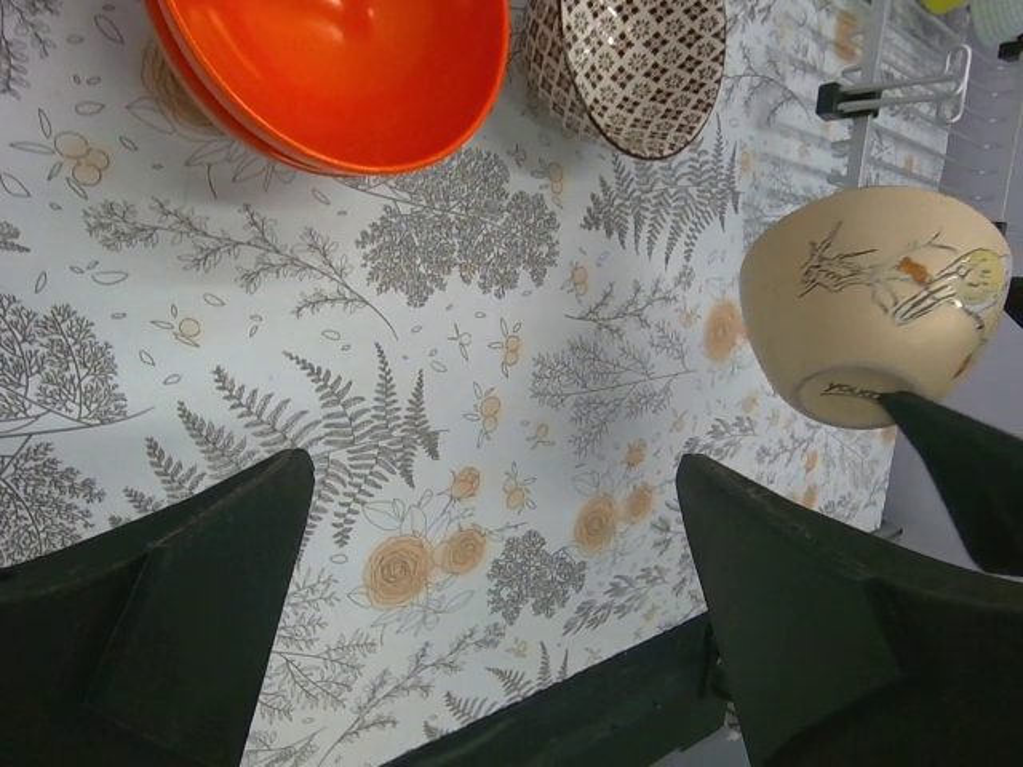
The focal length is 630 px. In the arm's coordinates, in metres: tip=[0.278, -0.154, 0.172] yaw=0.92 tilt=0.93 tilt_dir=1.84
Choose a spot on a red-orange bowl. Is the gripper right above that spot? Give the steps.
Red-orange bowl: at (221, 119)
Going straight down, the gripper lands at: (267, 378)
Gap right in the picture ≈ -0.029 m
Gap up in the picture ≈ 0.090 m
Picture right, in the arm's axes = (cos(yaw), sin(yaw)) = (cos(0.92), sin(0.92)) = (0.606, 0.796)
Picture up, in the arm's axes = (-sin(yaw), cos(yaw)) = (-0.796, 0.606)
Move = gap right × picture right + gap up × picture up = -0.029 × (0.606, 0.796) + 0.090 × (-0.796, 0.606) = (-0.089, 0.031) m
New position = tip + move = (0.278, -0.154) + (-0.089, 0.031) = (0.189, -0.123) m
Length of the move = √((-0.089)² + 0.031²) = 0.094 m
Lined up (within 0.02 m)? 0.094 ≥ 0.02, so no
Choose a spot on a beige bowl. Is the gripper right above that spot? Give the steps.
Beige bowl: at (871, 291)
Going straight down, the gripper lands at: (267, 378)
Gap right in the picture ≈ 0.178 m
Gap up in the picture ≈ 0.039 m
Picture right, in the arm's axes = (cos(yaw), sin(yaw)) = (cos(0.92), sin(0.92)) = (0.606, 0.796)
Picture up, in the arm's axes = (-sin(yaw), cos(yaw)) = (-0.796, 0.606)
Move = gap right × picture right + gap up × picture up = 0.178 × (0.606, 0.796) + 0.039 × (-0.796, 0.606) = (0.077, 0.165) m
New position = tip + move = (0.278, -0.154) + (0.077, 0.165) = (0.355, 0.011) m
Length of the move = √(0.077² + 0.165²) = 0.182 m
Lined up (within 0.02 m)? 0.182 ≥ 0.02, so no
